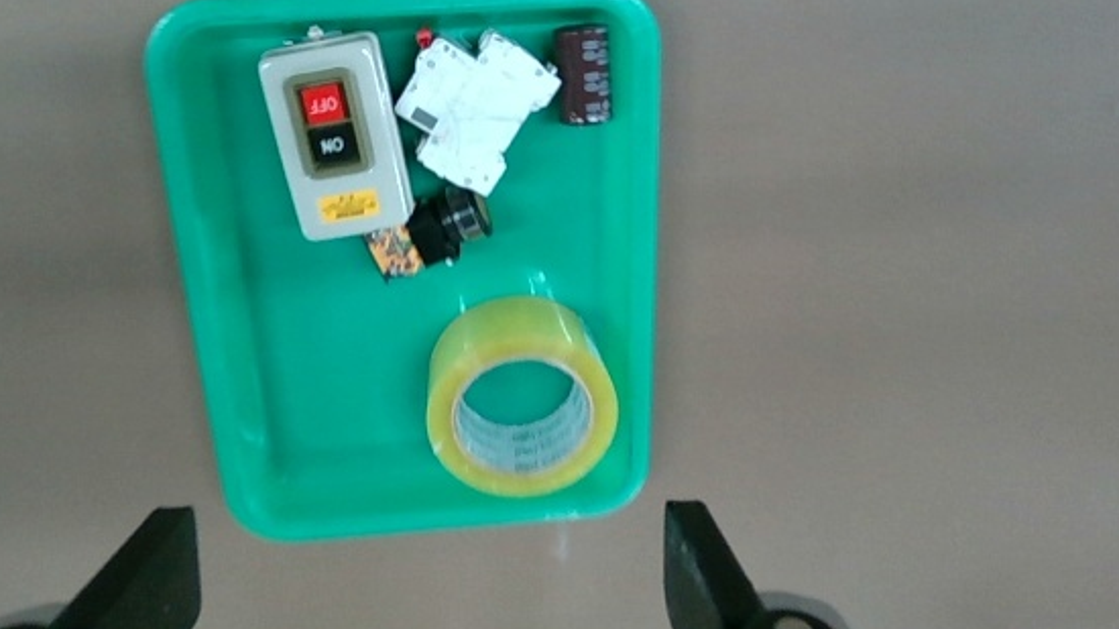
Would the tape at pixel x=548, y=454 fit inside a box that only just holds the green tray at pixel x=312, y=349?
Yes.
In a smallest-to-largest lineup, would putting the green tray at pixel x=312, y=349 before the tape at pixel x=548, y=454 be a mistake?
Yes.
